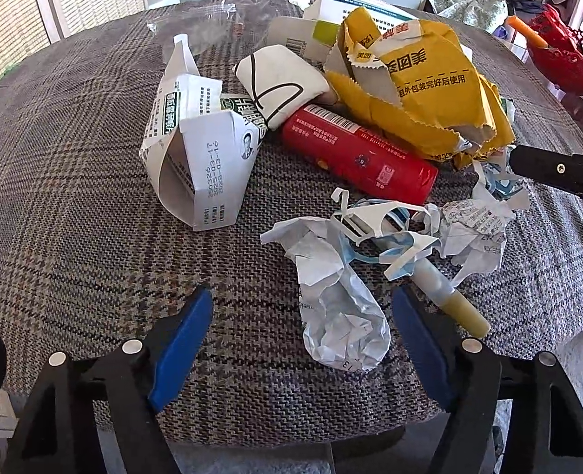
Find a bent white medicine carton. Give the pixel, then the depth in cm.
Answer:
(196, 156), 11.3 cm

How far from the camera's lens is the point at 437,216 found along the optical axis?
0.399 feet

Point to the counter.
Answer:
[48, 203]

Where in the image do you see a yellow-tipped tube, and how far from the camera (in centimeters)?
[453,301], 12.5 centimeters

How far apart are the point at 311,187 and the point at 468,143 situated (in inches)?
3.67

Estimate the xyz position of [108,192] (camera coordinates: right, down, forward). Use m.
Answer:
(-0.120, -0.027, 0.158)

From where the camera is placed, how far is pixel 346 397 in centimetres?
11.4

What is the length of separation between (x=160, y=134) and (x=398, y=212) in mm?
133

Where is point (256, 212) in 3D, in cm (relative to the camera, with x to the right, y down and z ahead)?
(-1.9, -1.3, 15.5)

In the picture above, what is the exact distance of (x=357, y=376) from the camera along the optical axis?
0.119m

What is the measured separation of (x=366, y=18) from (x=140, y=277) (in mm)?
204

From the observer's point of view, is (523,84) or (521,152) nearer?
(521,152)

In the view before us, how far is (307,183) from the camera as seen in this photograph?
0.166 meters

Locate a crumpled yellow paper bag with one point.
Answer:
(425, 101)

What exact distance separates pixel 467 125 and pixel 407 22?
72 mm

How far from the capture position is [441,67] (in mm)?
114

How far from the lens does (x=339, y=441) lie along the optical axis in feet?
0.355

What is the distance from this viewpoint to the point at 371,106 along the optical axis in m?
0.141

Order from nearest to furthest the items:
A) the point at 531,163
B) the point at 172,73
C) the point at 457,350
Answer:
the point at 457,350 → the point at 531,163 → the point at 172,73

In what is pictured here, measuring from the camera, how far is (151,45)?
25.0cm

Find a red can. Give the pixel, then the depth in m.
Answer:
(360, 152), 0.146 m

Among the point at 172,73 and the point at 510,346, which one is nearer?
the point at 510,346

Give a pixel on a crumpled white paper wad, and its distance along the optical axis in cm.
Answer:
[341,310], 12.8 cm
